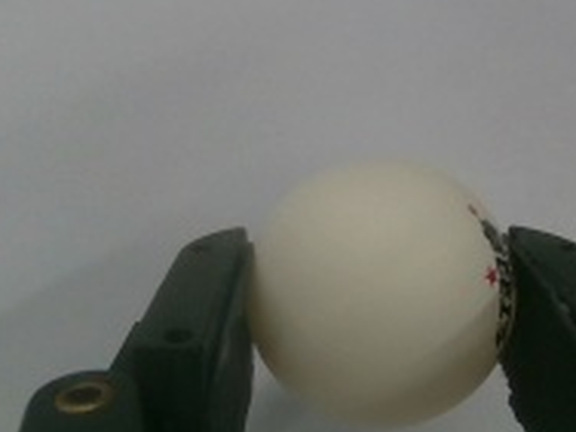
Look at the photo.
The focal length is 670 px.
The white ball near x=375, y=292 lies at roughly 7.2 centimetres from the camera.
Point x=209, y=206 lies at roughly 16.2 centimetres from the camera.
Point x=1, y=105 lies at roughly 17.0 centimetres from the camera.
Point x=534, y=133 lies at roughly 19.4 centimetres from the camera.
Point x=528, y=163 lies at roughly 18.6 centimetres from the camera.
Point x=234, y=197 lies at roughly 16.5 centimetres from the camera.
